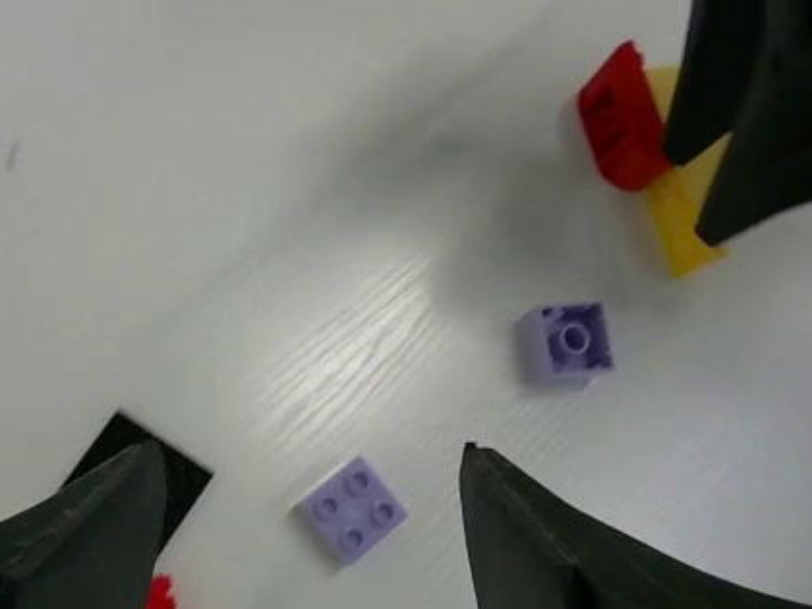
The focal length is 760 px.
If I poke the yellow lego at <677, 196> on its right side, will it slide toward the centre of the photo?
Yes.
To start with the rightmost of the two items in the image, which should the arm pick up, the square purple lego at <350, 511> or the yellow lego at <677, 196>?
The yellow lego.
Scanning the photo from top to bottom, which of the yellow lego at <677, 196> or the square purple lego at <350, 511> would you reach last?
The square purple lego.
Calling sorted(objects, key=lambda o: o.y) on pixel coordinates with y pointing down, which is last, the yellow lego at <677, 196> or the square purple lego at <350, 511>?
The square purple lego.
